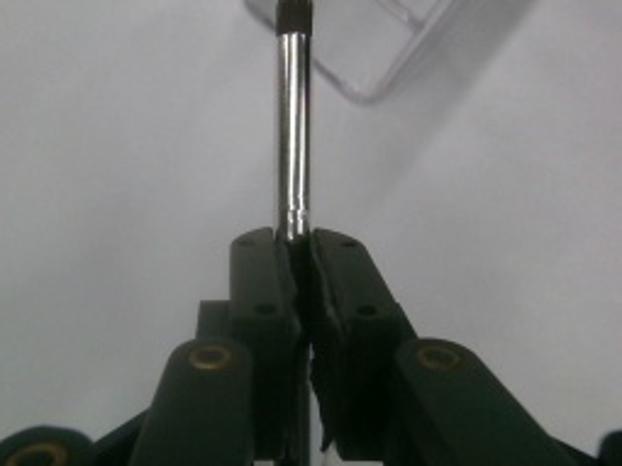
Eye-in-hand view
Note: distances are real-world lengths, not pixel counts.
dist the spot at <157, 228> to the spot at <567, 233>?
That's roughly 135 mm.
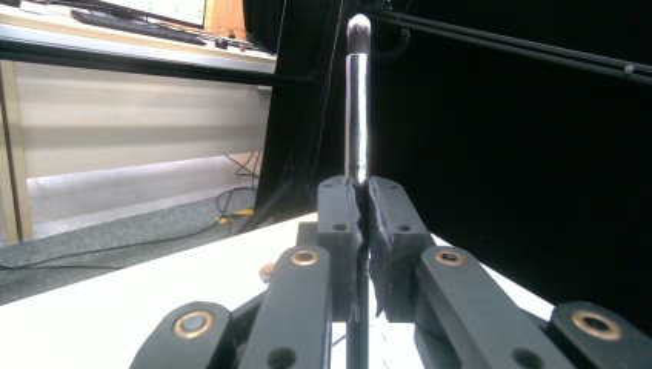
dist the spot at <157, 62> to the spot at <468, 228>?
That's roughly 1064 mm.
